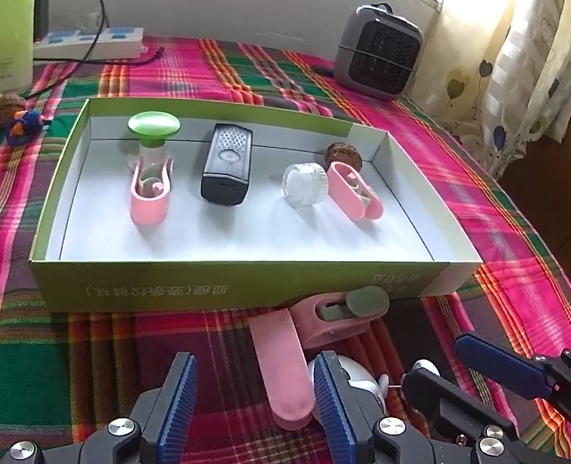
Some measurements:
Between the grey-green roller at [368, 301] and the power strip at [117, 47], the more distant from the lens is the power strip.
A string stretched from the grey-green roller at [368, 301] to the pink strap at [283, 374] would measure 2.2 in.
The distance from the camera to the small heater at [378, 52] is 16.8 in.
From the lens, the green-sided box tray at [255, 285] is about 5.7 in away.
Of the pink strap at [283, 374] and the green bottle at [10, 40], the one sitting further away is the green bottle.
